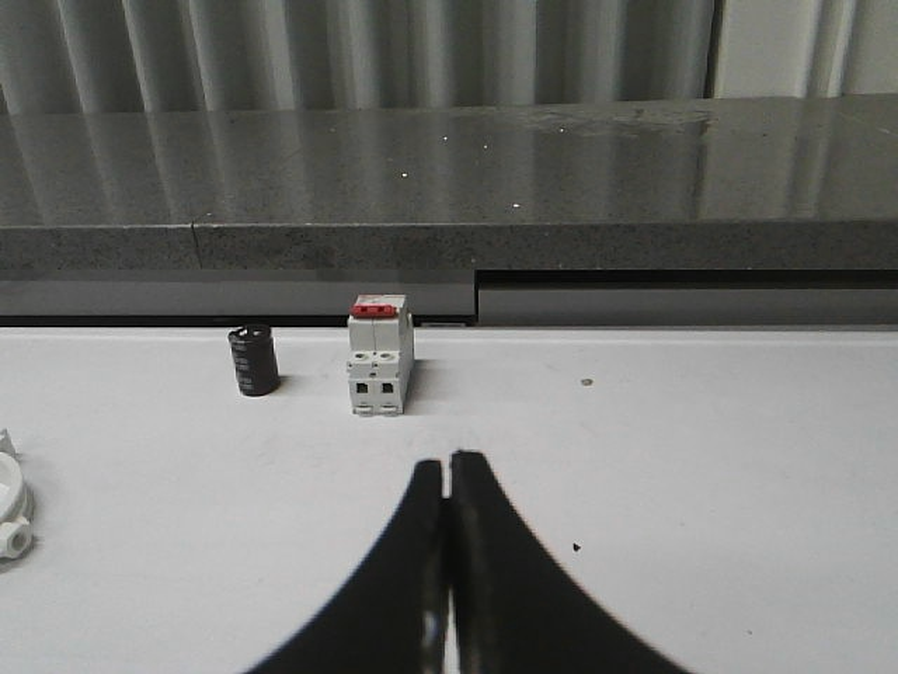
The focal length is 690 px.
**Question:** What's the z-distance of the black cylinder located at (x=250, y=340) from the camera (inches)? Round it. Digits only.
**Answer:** 19

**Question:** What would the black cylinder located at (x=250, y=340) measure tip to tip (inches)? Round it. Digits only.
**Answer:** 2

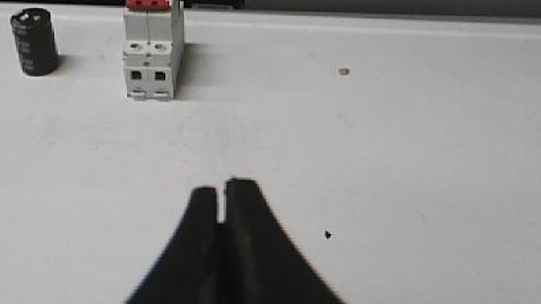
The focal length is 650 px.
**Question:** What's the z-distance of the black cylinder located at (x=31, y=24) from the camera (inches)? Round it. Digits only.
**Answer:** 19

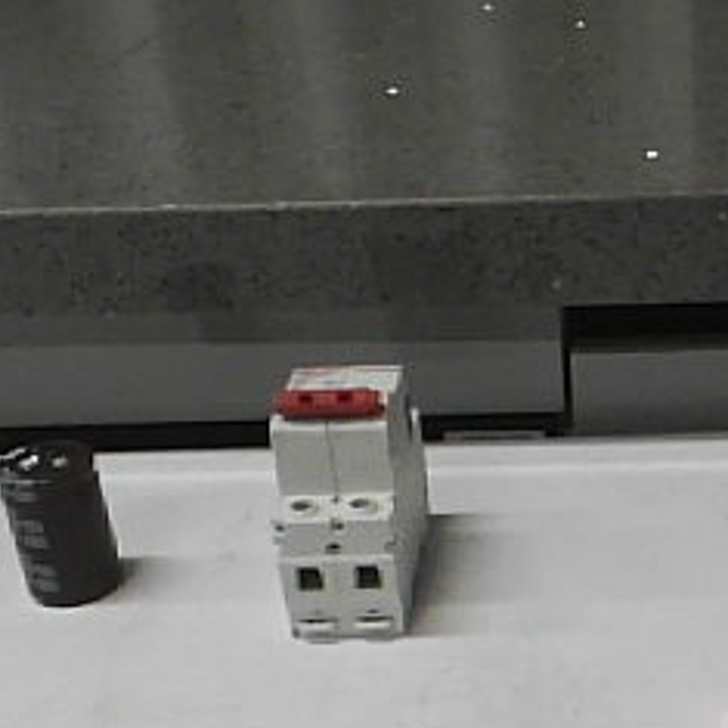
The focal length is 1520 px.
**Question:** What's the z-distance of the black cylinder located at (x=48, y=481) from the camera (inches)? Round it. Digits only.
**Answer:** 19

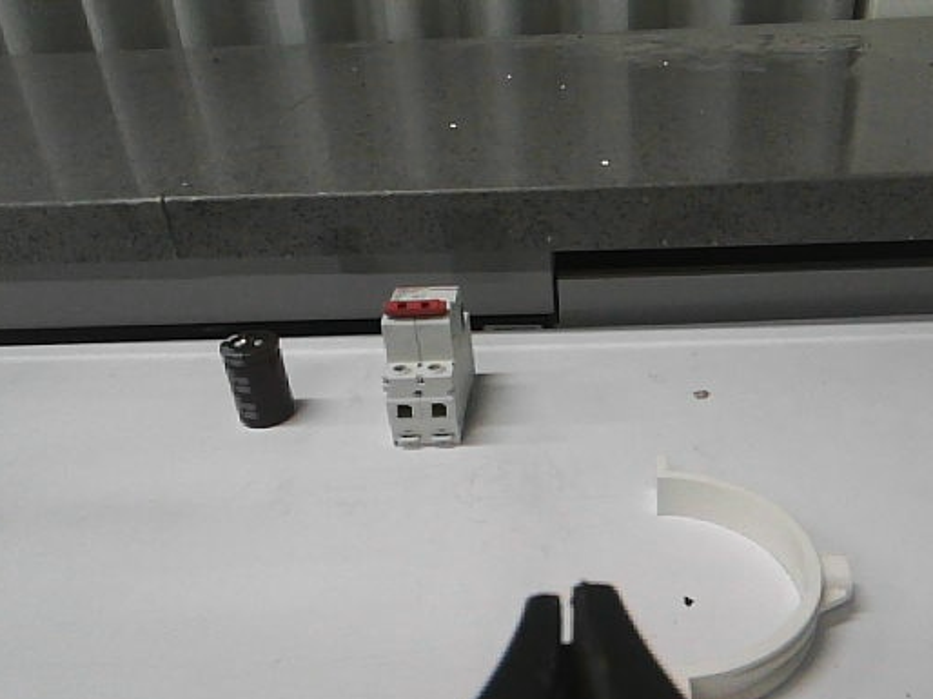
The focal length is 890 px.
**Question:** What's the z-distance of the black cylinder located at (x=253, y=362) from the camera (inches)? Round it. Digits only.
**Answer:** 19

